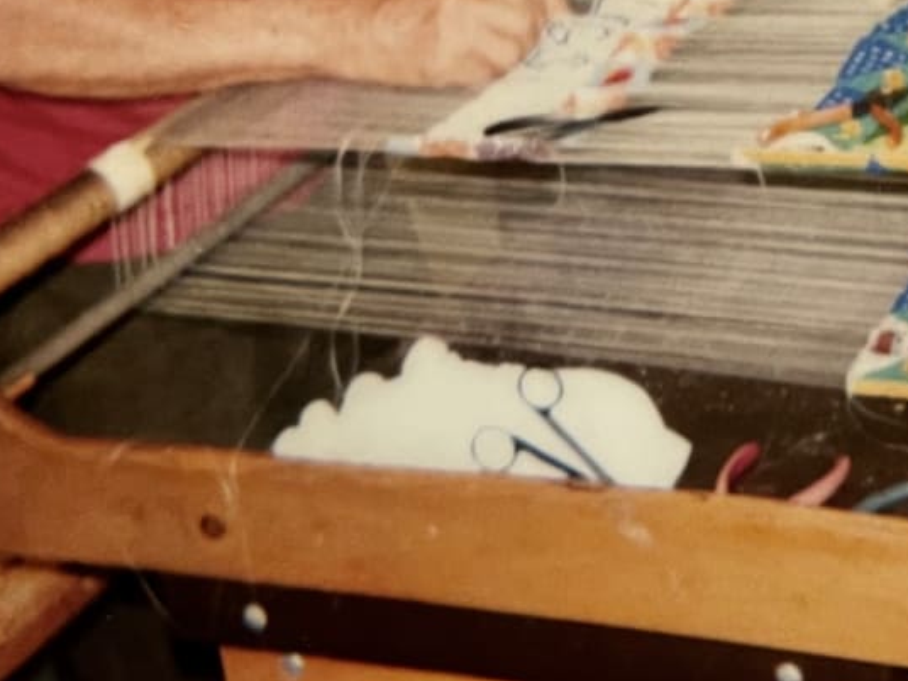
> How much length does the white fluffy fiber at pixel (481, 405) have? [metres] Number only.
0.28
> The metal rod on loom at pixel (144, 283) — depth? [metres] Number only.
2.19
